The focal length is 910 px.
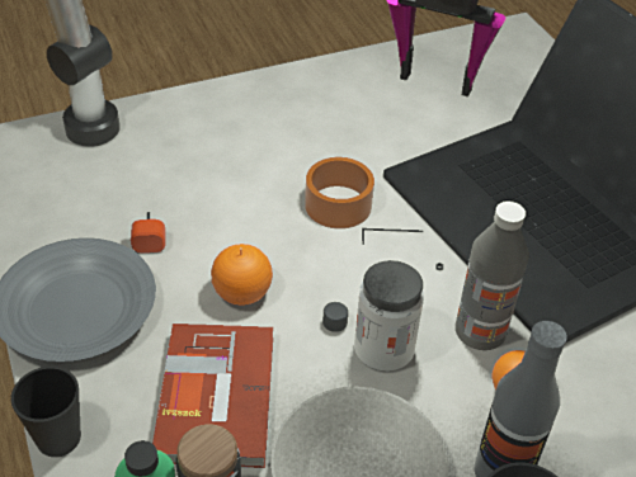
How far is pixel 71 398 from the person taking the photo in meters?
0.95

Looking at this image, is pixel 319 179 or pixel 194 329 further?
pixel 319 179

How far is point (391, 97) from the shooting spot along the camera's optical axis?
55.76 inches

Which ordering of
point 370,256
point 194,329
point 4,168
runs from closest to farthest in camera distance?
point 194,329 → point 370,256 → point 4,168

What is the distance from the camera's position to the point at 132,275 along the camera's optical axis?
112.0 centimetres

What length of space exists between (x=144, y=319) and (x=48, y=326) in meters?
0.12

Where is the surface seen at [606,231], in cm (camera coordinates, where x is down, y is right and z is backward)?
(-0.9, 37.9, -120.4)

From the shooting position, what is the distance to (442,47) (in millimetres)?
1517

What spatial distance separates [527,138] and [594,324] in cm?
34.6

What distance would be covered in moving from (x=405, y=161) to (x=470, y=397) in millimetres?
392

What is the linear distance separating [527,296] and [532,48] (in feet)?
1.86

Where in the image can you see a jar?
(389, 315)

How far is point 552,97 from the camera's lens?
1307mm

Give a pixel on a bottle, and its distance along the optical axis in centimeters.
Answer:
[493,280], 99.0 centimeters

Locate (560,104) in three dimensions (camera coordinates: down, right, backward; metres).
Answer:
(-0.191, 0.345, -1.298)

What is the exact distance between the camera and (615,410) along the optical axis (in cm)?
102.3

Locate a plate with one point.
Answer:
[359, 461]

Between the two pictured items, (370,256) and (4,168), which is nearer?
(370,256)

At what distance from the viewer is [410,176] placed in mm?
1268

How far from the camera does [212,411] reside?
38.53 inches
